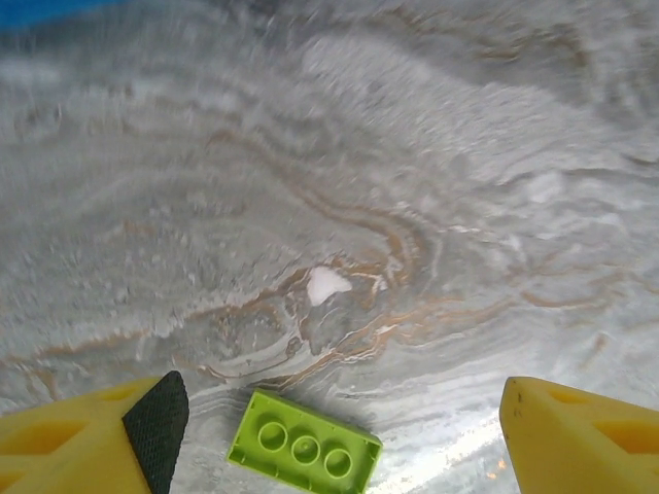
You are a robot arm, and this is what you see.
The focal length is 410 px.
<question>How far do I shift left or right to line up with the green lego in cm? Answer in JSON. Positive means right.</question>
<answer>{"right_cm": -1}</answer>
<question>Moving forward 3cm along where it's aimed, does the hand stay short of the green lego? Answer in JSON.</question>
<answer>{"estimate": true}</answer>
<question>Looking at the wrist camera feed, what's the up/down separation between the green lego and the gripper's pointing line in cm? Answer in JSON. Count down as positive.</question>
<answer>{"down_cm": 9}</answer>
